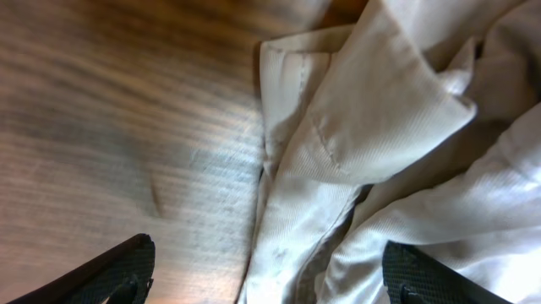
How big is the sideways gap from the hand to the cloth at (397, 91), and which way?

right 3.3 centimetres

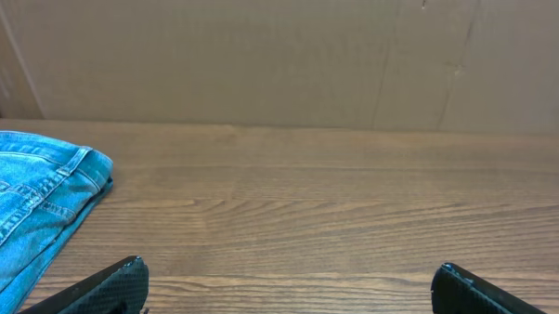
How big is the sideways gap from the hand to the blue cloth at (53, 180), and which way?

left 25.3 centimetres

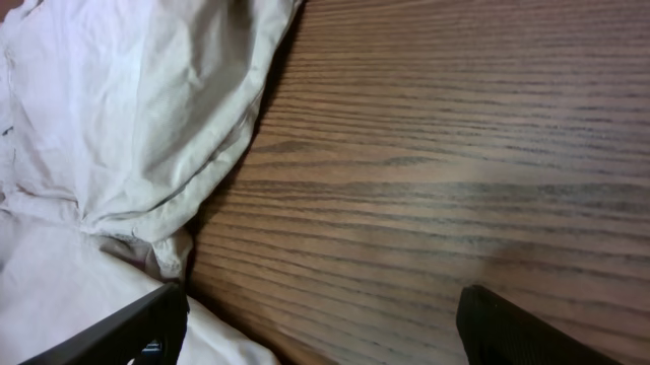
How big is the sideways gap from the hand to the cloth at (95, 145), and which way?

left 19.2 centimetres

